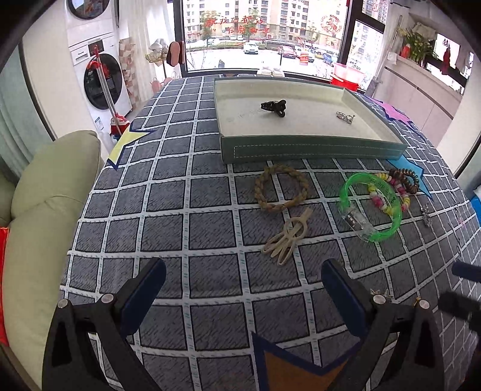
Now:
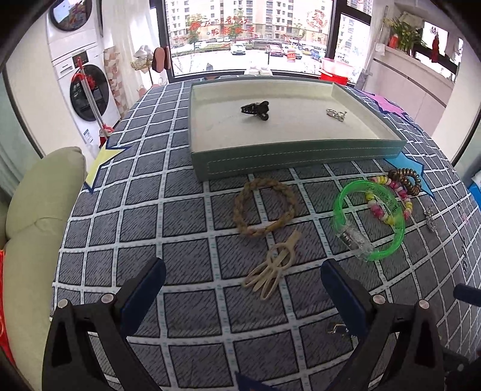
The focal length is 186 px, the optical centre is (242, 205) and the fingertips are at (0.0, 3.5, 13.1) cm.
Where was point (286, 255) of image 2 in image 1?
[300, 228]
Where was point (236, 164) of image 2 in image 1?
[258, 150]
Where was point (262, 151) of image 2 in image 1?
[280, 141]
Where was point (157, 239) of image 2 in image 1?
[185, 209]
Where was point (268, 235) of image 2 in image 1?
[284, 211]
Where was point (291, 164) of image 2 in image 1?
[304, 156]
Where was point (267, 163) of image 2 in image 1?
[284, 152]
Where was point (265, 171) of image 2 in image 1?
[281, 160]
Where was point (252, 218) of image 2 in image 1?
[270, 197]
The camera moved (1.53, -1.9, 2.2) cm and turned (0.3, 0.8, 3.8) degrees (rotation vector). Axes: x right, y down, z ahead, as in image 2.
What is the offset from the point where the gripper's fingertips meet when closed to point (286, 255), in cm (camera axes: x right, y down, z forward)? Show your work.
In image 1: (300, 228)
Lens distortion: small
Corrected for the turn = (300, 228) rotated by (-0.3, -0.8, -3.8) degrees = (299, 225)
Shift in y = 225 − 255 = -30 px
Pixels from centre = 225 − 205 = 20 px
Depth = (focal length × move down − pixels from centre × move ahead) / shift = (186 × (-1.9) − 20 × 2.2) / (-30) = (-353.4 − 44) / (-30) = -397.4 / (-30) = 13.2 cm
Right of the camera ≈ 3.3 cm
Down from the camera ≈ 3.7 cm
Offset = (right, down, depth) − fingertips = (3.3, 3.7, 13.2) − (0.0, 3.5, 13.1) = (3.3, 0.2, 0.1) cm
Between the fingers? maybe
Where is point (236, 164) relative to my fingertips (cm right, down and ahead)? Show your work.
In image 1: (258, 150)
Lens distortion: small
Corrected for the turn = (258, 150) rotated by (-0.3, -0.8, -3.8) degrees = (252, 150)
Shift in x = 252 − 236 = 16 px
Pixels from centre = 252 − 242 = 10 px
Depth = (focal length × move right − pixels from centre × move ahead) / shift = (186 × 1.53 − 10 × 2.2) / 16 = (284.58 − 22) / 16 = 262.58 / 16 = 16.4 cm
Right of the camera = (x − centre x) × depth / focal length = (236 − 242) × 16.4 / 186 = -0.5 cm
Down from the camera = (y − centre y) × depth / focal length = (164 − 205) × 16.4 / 186 = -3.6 cm
Offset = (right, down, depth) − fingertips = (-0.5, -3.6, 16.4) − (0.0, 3.5, 13.1) = (-0.5, -7.1, 3.3) cm
Between the fingers? no
